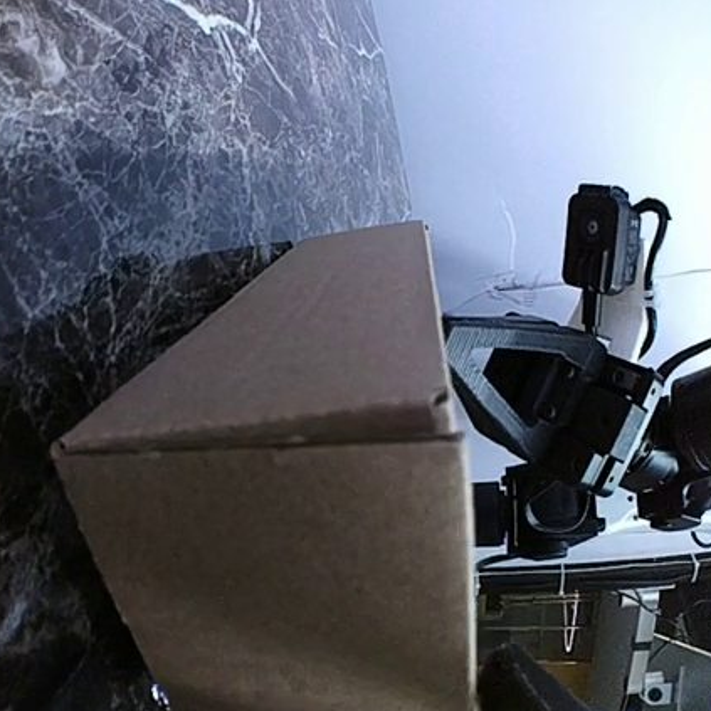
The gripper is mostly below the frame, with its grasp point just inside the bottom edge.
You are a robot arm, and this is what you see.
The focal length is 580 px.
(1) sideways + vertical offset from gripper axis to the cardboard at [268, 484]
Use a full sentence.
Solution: Depth aside, aligning with the cardboard needs a move of 0.5 centimetres to the left and 4.8 centimetres up.
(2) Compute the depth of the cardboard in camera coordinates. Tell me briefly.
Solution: The scene depth at the cardboard is 6.7 centimetres.
